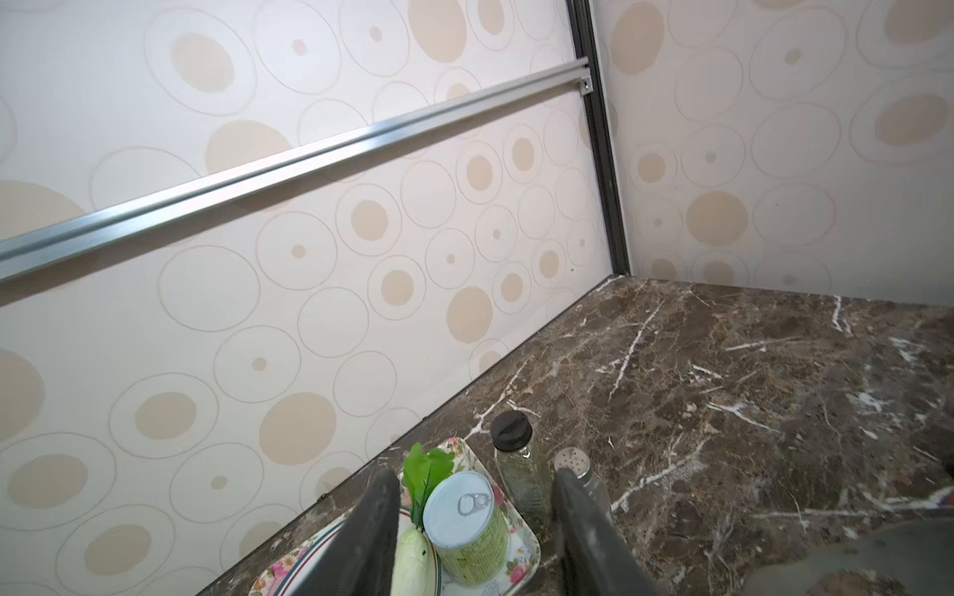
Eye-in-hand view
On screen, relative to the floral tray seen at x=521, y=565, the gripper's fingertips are higher.
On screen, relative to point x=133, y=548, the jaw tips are higher.
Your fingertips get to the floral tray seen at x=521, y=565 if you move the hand 5 centimeters right, 28 centimeters down and 12 centimeters forward.
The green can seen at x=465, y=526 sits 27 centimeters from the gripper's fingertips.
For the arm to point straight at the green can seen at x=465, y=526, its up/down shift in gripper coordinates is 23 centimeters down.
